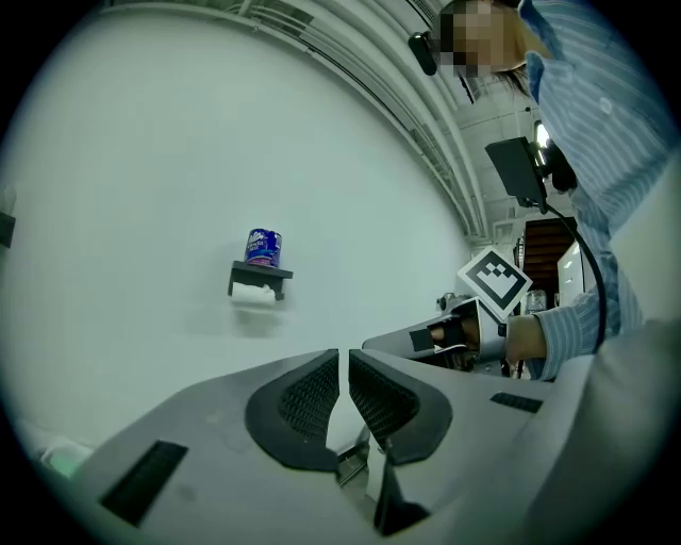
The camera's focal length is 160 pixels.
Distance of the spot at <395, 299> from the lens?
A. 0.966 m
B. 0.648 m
A
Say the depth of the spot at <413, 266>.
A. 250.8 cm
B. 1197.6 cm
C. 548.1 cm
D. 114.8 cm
D
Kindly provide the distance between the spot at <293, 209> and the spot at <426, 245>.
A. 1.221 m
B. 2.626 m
A
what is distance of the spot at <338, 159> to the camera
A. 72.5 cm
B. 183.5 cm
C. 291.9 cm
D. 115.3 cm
A
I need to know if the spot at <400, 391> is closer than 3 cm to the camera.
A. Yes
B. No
B
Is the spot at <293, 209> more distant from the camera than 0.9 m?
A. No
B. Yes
A
